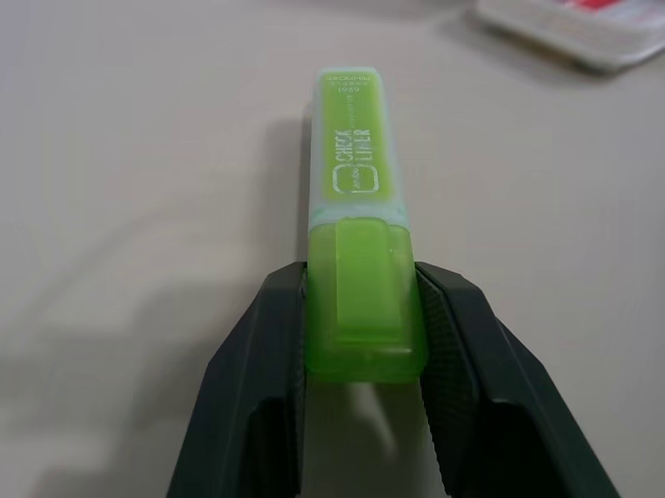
Is the spot at x=452, y=355 located more distant from the camera compared to the spot at x=112, y=334?
(1) No
(2) Yes
-> 1
Order the spot at x=466, y=369 and the spot at x=379, y=404 by distance to the camera: which is closest?
(1) the spot at x=379, y=404
(2) the spot at x=466, y=369
-> 2
Can you tell how far the spot at x=46, y=348 is from the camera?
(1) 0.534 meters
(2) 0.101 meters
(3) 0.307 meters
(4) 0.176 meters
-> 2
How far does the camera sit from the spot at x=317, y=185?
(1) 0.053 meters
(2) 0.494 meters
(3) 0.235 meters
(4) 0.112 meters
-> 4
Let me check the distance from the spot at x=46, y=348 to the spot at x=452, y=355.
(1) 0.040 meters
(2) 0.063 meters
(3) 0.026 meters
(4) 0.098 meters
-> 4
Give the depth of the spot at x=223, y=223 relative to the camera.
(1) 0.126 meters
(2) 0.179 meters
(3) 0.062 meters
(4) 0.088 meters
-> 1
In three-dimensional space, how far apart are the spot at x=379, y=404 and the spot at x=112, y=334?
(1) 0.101 meters
(2) 0.069 meters
-> 2
